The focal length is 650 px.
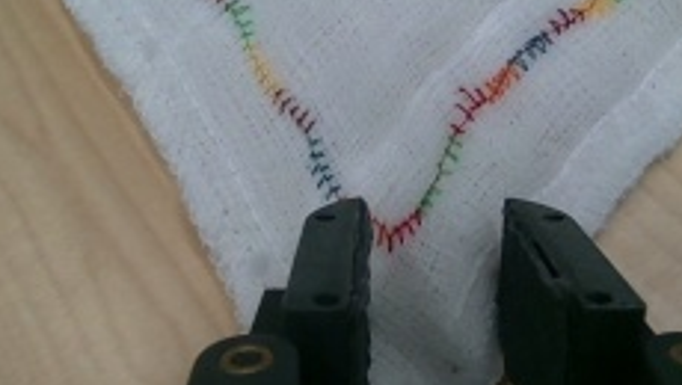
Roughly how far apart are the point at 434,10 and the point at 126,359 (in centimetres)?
8.3

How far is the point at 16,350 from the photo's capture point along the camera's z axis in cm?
11.2

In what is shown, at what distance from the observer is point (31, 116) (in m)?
0.130

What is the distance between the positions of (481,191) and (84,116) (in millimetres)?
79

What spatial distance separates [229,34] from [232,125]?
2.0 cm

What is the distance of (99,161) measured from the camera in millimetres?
125

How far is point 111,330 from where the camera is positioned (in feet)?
0.369

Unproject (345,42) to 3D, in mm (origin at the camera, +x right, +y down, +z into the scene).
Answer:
(1, -27, 116)

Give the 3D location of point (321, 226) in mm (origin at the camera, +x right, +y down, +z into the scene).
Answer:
(-2, 5, 88)

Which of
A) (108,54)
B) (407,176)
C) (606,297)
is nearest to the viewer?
(606,297)

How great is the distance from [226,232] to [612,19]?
80 millimetres

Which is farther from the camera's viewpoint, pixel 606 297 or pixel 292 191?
pixel 292 191

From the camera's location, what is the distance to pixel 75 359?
111 millimetres

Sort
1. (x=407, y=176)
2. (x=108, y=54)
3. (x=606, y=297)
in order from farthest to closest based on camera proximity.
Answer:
(x=108, y=54)
(x=407, y=176)
(x=606, y=297)

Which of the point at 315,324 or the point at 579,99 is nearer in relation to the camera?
the point at 315,324

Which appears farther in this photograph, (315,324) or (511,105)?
(511,105)

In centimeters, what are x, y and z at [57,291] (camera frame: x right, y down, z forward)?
(-4.9, 1.8, 11.5)

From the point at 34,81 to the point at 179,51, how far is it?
0.036 meters

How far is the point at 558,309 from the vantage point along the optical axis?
2.71 inches

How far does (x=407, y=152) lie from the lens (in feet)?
0.341

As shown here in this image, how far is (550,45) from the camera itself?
0.115m

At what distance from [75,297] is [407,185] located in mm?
62

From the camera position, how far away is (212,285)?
0.109 metres
